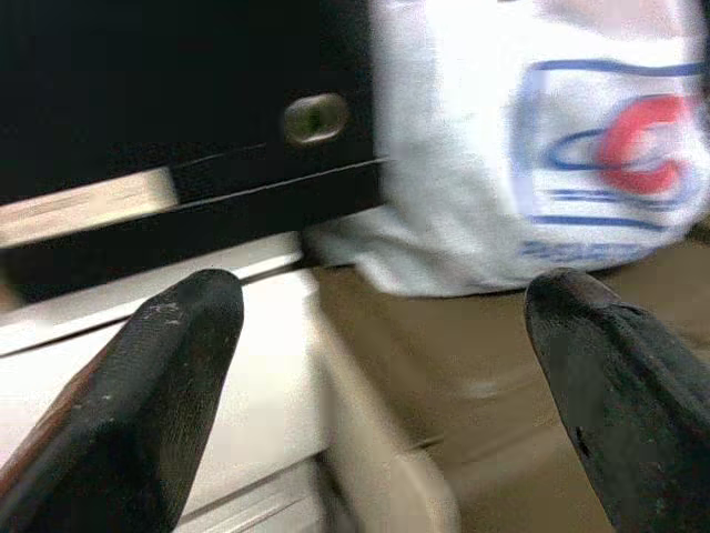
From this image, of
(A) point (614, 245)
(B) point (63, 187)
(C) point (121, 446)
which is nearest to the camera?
(C) point (121, 446)

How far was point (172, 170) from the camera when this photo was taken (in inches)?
7.87

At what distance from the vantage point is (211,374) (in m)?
0.081

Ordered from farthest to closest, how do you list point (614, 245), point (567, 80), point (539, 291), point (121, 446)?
point (614, 245) → point (567, 80) → point (539, 291) → point (121, 446)

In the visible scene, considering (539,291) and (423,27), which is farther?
(423,27)

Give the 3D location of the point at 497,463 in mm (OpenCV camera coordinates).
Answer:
(60, 85, 195)

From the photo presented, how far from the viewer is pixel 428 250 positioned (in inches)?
11.13

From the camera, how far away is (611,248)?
0.292 meters

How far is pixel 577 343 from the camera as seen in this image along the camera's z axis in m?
0.078

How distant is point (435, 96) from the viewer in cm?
26.0

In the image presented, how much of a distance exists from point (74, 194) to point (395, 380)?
173 mm

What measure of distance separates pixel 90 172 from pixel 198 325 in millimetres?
147

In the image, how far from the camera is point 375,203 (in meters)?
0.266

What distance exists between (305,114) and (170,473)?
18.6 centimetres

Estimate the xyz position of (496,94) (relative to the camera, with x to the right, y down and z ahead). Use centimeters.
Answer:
(7.9, -9.8, 25.7)

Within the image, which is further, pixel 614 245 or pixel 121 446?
pixel 614 245

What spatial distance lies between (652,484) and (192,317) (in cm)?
7.0

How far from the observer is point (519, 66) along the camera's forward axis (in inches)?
10.13

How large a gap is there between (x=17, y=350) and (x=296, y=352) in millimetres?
147

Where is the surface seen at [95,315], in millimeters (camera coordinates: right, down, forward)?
(-132, 25, 228)

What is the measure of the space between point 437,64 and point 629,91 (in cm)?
10.8

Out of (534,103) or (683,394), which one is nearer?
(683,394)

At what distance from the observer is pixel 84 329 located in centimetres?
22.8
